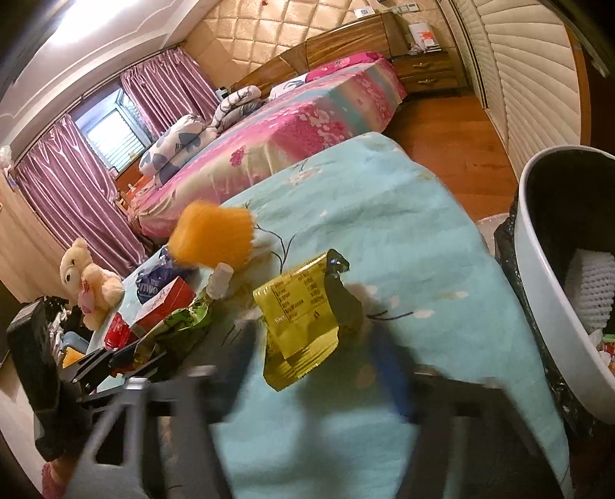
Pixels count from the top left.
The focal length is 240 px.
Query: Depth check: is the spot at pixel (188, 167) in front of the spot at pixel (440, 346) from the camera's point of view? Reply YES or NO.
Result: NO
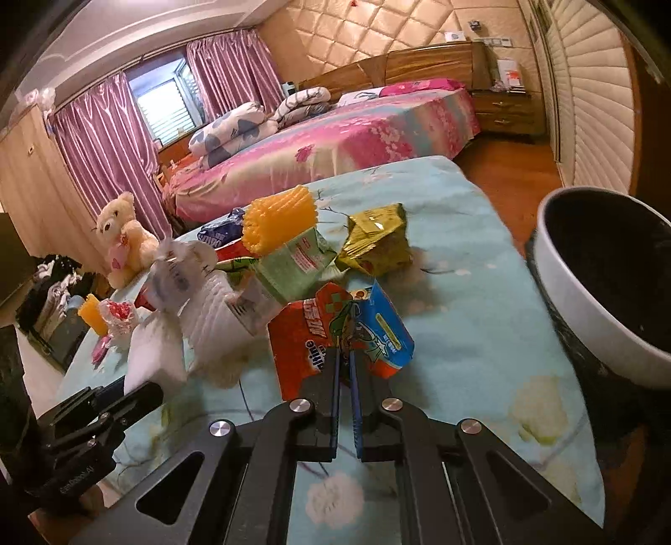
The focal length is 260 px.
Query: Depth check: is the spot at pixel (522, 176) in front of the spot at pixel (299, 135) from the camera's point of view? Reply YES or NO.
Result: NO
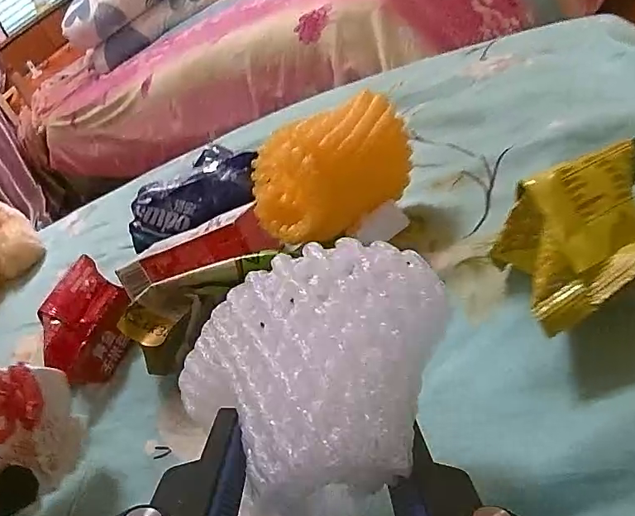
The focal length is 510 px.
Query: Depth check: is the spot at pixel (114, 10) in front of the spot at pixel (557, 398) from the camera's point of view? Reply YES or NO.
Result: NO
